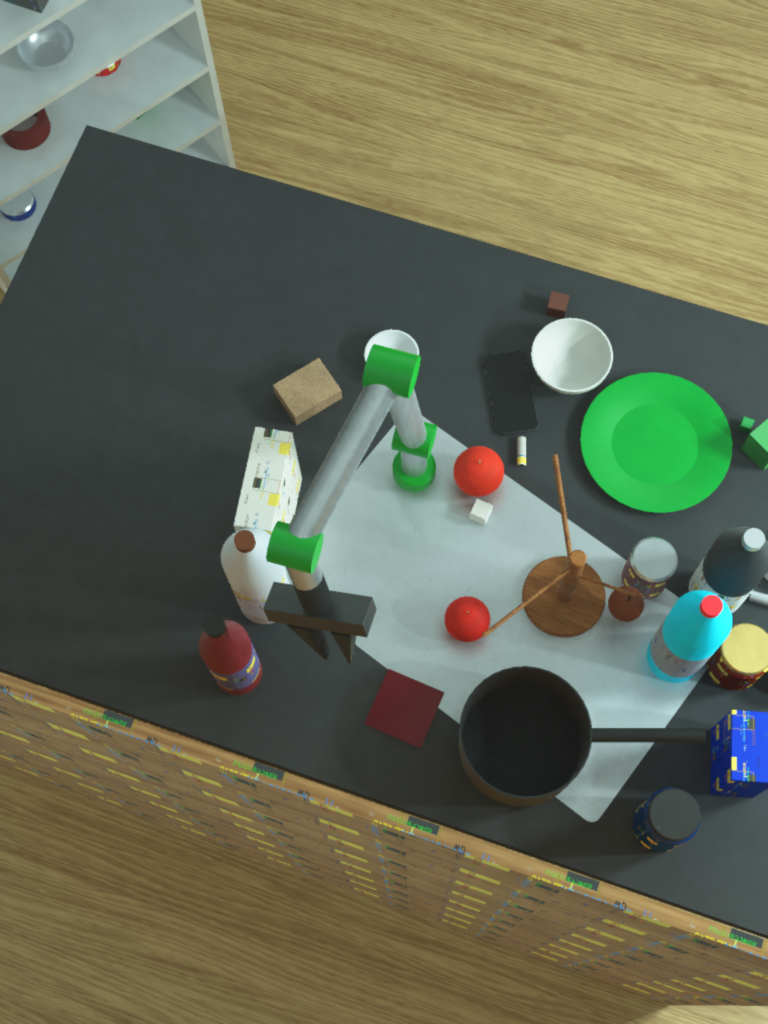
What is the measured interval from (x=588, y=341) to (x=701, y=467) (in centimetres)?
29.1

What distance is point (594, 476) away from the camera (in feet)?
7.804

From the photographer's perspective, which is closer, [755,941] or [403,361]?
[755,941]

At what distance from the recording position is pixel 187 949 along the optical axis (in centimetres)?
302.3

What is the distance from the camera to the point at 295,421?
7.955 ft

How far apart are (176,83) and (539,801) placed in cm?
188.7

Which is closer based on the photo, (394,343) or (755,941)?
(755,941)

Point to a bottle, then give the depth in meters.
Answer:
(732, 566), 2.078 meters

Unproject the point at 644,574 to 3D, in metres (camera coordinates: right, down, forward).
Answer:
(0.406, 0.097, 2.226)

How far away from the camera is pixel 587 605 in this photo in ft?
7.580

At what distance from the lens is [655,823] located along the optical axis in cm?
206.4

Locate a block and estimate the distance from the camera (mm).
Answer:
(557, 305), 2468 mm

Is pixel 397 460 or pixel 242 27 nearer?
pixel 397 460

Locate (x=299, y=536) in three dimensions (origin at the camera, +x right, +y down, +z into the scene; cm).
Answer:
(-10.7, 3.1, 180.7)

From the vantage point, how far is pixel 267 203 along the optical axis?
2581mm

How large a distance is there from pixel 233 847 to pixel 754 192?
6.715ft

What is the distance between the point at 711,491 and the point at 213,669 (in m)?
0.874

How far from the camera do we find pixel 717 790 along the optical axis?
2177 mm

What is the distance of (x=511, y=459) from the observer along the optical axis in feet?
7.909
